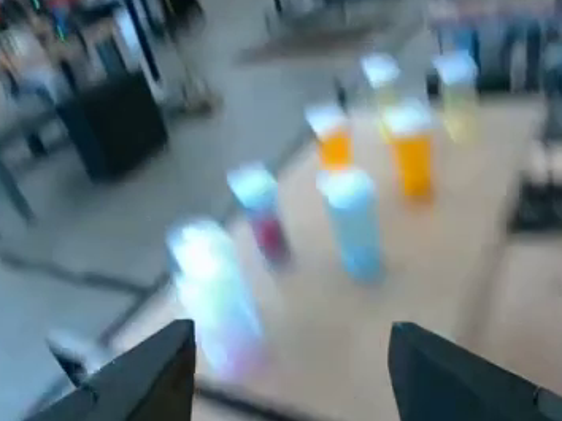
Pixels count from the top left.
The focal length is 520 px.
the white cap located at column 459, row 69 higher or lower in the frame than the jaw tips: Higher.
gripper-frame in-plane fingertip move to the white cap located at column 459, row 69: Right by 0.151 metres; up by 0.057 metres.
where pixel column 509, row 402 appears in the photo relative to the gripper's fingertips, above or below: Below.
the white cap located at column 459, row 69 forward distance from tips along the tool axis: 0.340 metres.
